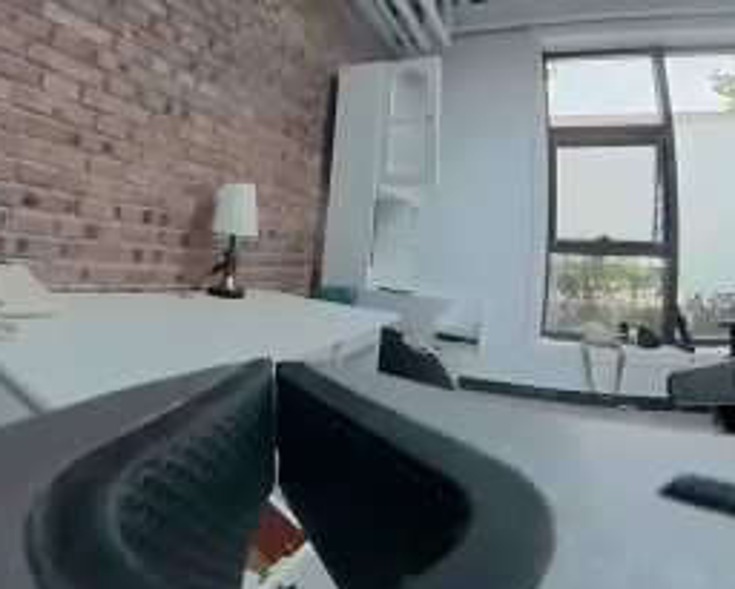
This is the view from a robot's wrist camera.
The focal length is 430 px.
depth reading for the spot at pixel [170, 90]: 3.7 ft
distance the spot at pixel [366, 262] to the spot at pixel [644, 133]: 8.5 ft
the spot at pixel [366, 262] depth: 7.0 ft
